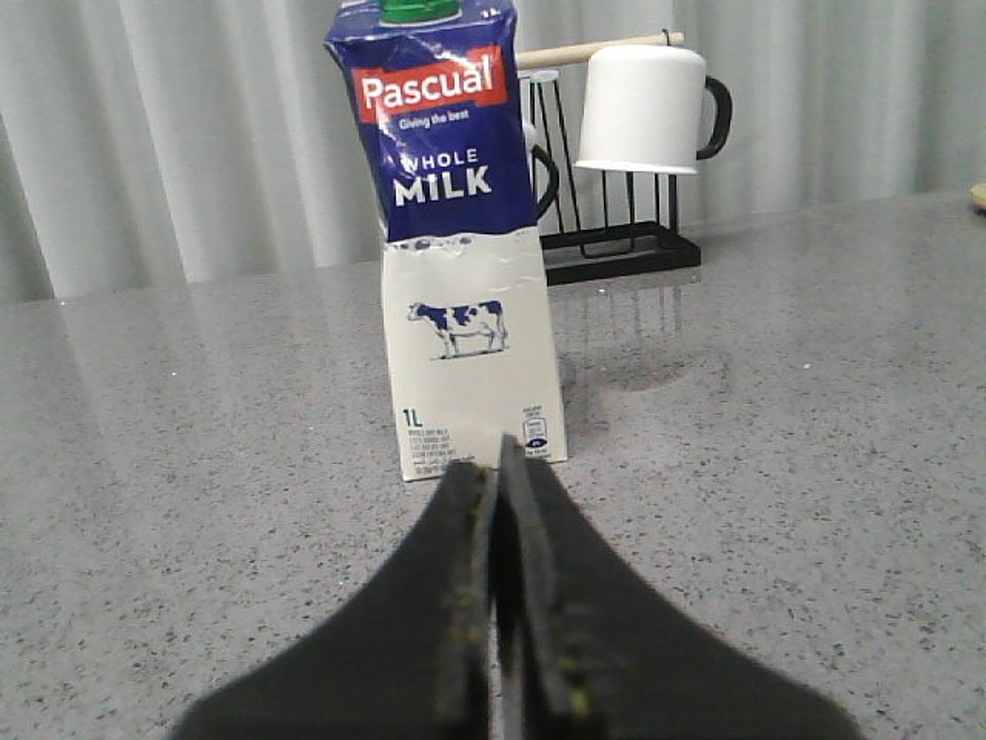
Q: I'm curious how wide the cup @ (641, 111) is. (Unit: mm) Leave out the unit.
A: 85
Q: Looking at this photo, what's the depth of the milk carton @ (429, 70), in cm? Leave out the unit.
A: 27.7
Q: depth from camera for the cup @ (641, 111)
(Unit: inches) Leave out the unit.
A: 21.5
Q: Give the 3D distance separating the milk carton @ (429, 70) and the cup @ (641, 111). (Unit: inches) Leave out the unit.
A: 12.0
